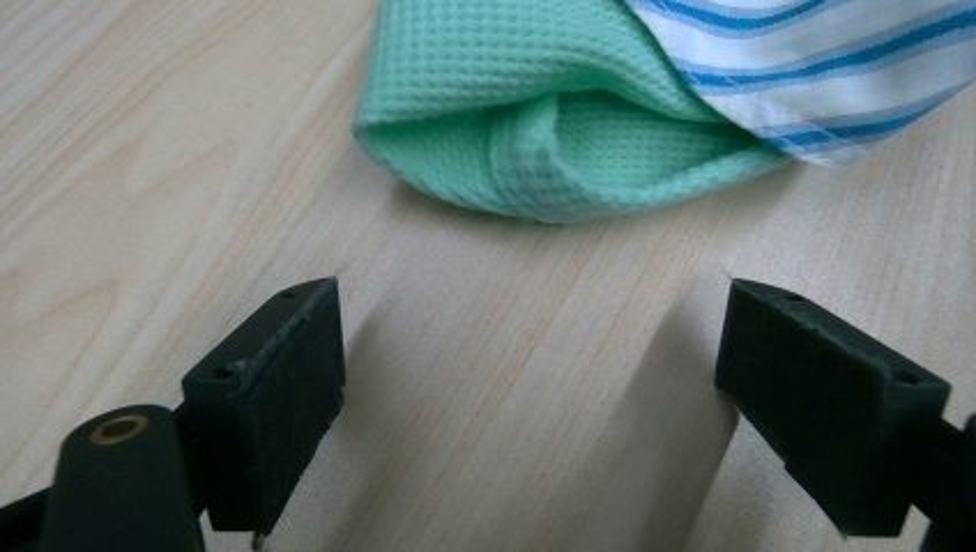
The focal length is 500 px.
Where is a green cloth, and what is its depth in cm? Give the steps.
Position in the image: (532, 116)
Edges: (360, 111), (714, 111)
Size in pixels = 714 - 360 = 354 px
Actual size ~ 7.7 cm
Distance from the camera = focal length * actual size / size in pixels = 500 * 7.7 / 354 = 10.9 cm
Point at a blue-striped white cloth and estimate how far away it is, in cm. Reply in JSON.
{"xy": [822, 72], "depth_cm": 10.8}
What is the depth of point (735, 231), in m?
0.114
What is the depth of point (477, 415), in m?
0.104
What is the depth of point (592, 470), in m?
0.100
